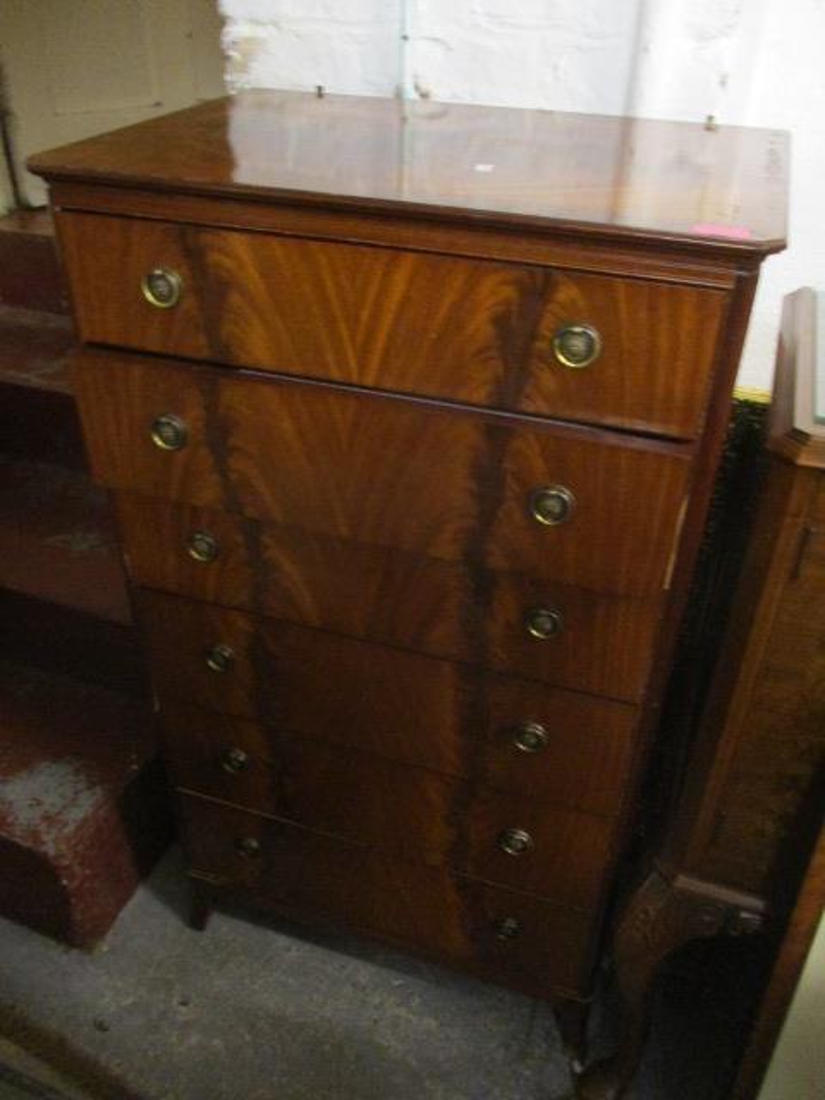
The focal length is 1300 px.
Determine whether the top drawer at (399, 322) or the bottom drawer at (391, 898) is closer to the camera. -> top drawer
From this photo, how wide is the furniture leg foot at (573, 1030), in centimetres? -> 4.1
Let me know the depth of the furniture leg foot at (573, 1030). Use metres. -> 1.925
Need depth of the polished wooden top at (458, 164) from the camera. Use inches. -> 56.8
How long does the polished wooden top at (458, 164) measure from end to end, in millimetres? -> 826
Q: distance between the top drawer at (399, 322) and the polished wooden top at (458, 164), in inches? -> 8.7
